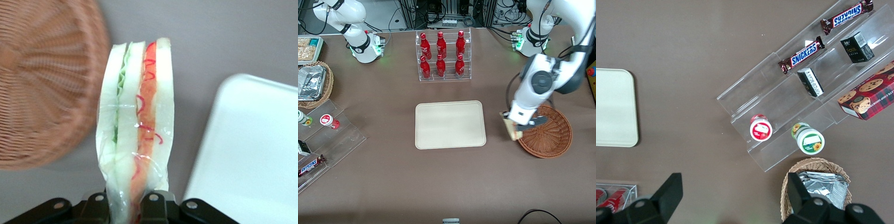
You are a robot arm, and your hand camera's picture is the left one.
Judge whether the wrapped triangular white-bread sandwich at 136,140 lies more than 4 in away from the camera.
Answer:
yes
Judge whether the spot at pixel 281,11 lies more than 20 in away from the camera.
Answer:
no
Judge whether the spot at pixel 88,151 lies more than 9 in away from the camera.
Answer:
yes
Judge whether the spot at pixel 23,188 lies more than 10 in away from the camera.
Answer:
yes
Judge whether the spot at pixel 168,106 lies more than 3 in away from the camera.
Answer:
yes
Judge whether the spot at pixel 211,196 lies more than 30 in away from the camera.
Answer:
no
